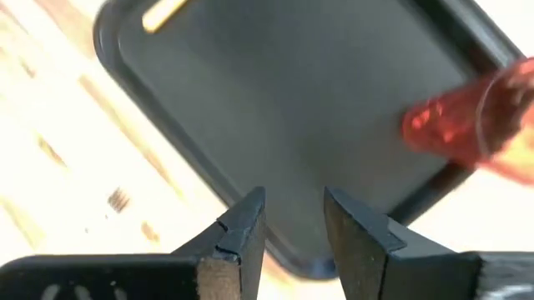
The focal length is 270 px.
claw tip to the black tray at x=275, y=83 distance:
10.2 inches.
